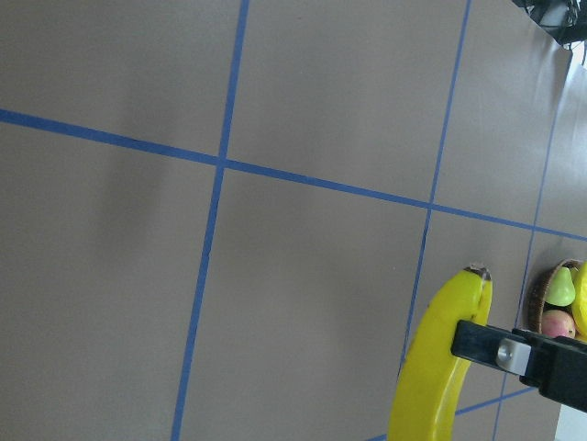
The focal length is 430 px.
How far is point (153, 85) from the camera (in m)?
0.41
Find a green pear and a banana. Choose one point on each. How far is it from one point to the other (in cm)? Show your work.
Green pear: at (561, 289), depth: about 94.8 cm
Banana: at (433, 374), depth: about 25.3 cm
Gap in the image plane: about 52.0 cm
Depth gap = 94.8 - 25.3 = 69.5 cm
Distance = sqrt(gap in the image plane^2 + depth gap^2) = sqrt(52.0^2 + 69.5^2) = 86.8 cm
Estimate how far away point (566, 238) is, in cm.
107.3
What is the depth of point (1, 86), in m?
0.34
